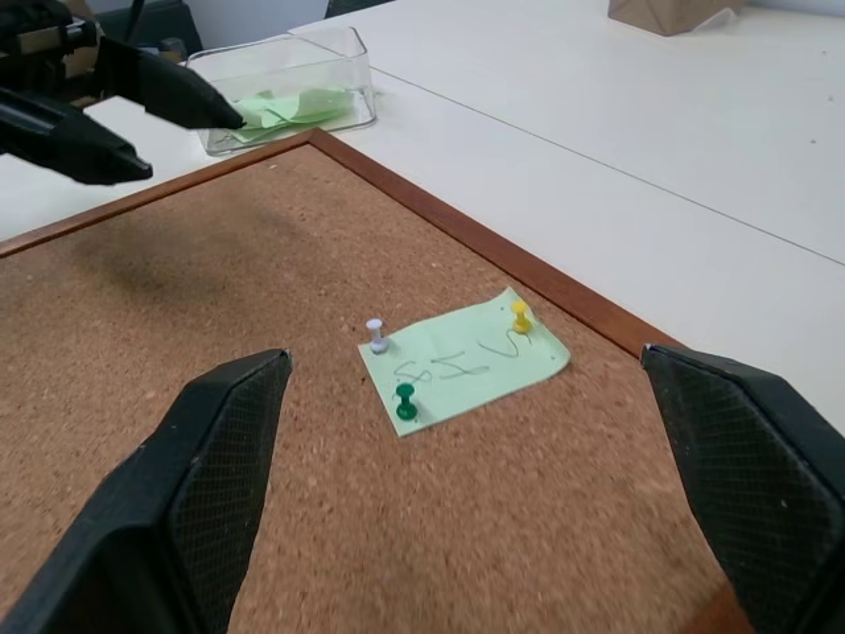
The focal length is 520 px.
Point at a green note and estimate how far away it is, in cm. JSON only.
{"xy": [466, 357], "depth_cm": 21.1}
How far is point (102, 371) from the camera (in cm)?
22.5
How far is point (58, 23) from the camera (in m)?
0.22
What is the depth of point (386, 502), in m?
0.17
